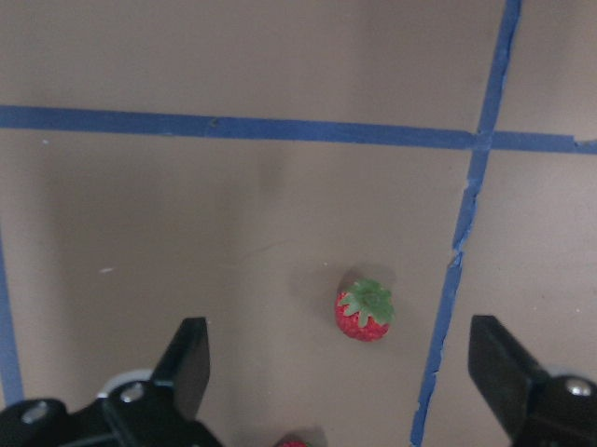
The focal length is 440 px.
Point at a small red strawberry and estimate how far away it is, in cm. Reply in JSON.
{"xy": [364, 307], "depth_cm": 21.7}
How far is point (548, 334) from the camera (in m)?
0.284
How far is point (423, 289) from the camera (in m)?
0.253
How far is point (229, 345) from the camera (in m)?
0.243
